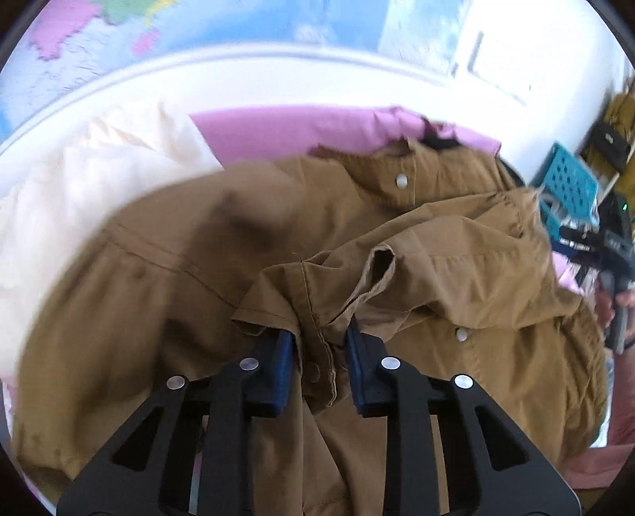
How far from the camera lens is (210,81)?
234 millimetres

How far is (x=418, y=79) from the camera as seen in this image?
25.8 centimetres

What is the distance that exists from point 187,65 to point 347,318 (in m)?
0.337

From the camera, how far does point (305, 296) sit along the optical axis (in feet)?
0.336

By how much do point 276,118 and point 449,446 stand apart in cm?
34.3

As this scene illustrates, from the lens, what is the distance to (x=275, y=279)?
0.108 meters

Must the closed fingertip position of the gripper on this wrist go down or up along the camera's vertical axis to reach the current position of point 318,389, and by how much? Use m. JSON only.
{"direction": "down", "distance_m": 0.029}

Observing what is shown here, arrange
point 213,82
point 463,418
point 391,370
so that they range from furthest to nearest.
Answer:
point 213,82 → point 391,370 → point 463,418

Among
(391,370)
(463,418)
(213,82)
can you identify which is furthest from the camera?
(213,82)

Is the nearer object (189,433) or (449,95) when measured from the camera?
(189,433)

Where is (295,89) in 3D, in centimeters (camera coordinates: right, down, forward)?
(-2.9, -21.8, 26.6)

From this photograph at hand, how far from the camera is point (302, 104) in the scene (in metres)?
0.280

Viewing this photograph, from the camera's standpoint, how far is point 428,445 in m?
0.041

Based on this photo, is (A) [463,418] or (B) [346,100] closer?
(A) [463,418]

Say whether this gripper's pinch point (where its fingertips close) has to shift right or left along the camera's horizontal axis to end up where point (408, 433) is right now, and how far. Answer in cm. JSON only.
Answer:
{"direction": "right", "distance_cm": 2.2}

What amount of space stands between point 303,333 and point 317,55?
1.007 ft

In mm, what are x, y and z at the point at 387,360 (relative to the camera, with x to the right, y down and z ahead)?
(23, 33, 73)

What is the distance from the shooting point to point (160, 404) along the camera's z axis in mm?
52

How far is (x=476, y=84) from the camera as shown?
252 mm

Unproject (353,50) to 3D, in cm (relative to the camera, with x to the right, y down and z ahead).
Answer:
(4.4, -25.7, 22.2)

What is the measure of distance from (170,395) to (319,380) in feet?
0.222

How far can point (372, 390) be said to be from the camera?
65 mm

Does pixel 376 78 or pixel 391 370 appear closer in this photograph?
pixel 391 370

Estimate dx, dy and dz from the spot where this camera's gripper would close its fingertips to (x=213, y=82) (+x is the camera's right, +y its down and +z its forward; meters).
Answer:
(-0.133, -0.259, 0.105)

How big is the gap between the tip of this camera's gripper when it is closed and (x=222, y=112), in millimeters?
283

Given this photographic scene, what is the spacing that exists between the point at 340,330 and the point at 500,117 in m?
0.472

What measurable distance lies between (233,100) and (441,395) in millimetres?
352
